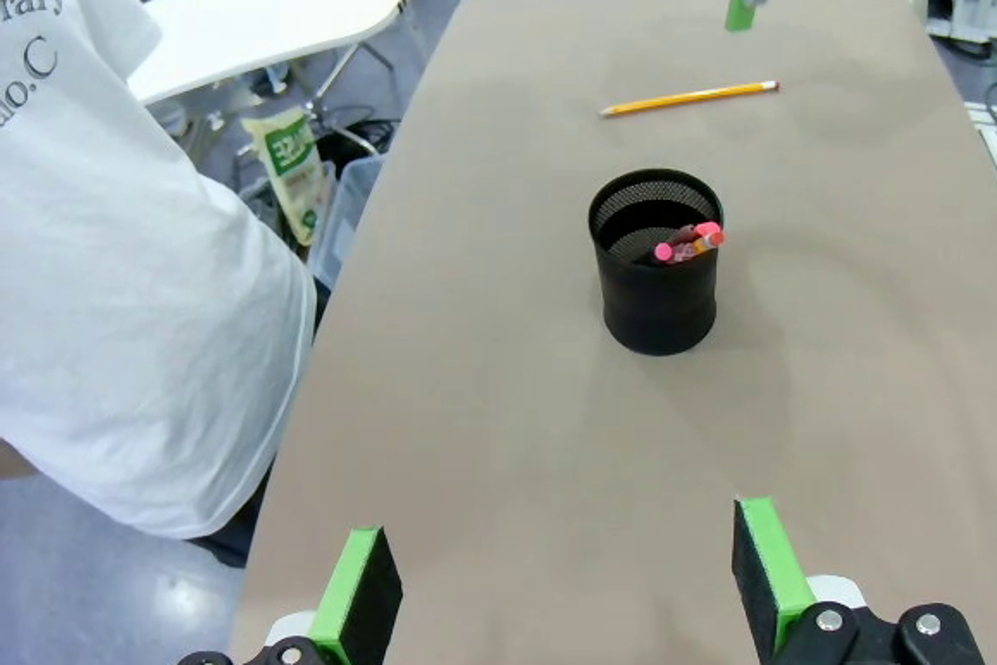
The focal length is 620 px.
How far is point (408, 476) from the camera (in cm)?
41.9
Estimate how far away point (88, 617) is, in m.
1.415
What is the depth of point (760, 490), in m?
0.373
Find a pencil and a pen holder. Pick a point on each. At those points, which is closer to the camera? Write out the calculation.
Pencil: at (760, 85), depth ≈ 55.7 cm
Pen holder: at (660, 307), depth ≈ 38.8 cm
Depths: 38.8 < 55.7
Closer: pen holder
